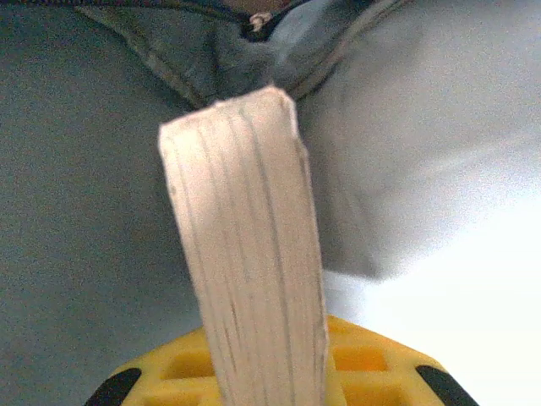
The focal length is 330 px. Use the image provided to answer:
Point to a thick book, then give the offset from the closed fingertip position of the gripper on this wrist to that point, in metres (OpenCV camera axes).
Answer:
(244, 255), offset (-0.005, -0.028, -0.047)

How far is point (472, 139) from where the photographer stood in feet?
0.47

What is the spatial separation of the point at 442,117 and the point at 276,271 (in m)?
0.14

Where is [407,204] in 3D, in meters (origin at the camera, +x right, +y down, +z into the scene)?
(0.070, 0.001, 0.171)

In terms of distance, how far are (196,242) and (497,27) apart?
0.15m

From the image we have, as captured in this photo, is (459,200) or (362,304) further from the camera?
(362,304)

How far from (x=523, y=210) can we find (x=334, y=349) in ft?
0.35

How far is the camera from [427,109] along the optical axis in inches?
6.28

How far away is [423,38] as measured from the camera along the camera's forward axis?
0.513 ft

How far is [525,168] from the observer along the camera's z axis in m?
0.13

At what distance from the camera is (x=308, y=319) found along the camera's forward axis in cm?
5.0

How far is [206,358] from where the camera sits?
7.1 centimetres

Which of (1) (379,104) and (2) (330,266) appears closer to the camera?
(1) (379,104)

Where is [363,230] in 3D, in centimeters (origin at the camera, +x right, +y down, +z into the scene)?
(5.4, 1.7, 19.7)

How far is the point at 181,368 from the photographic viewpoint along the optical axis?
2.69 inches

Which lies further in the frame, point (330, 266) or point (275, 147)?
point (330, 266)

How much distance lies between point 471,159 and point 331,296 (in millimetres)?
125

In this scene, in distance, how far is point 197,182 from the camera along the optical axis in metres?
0.04
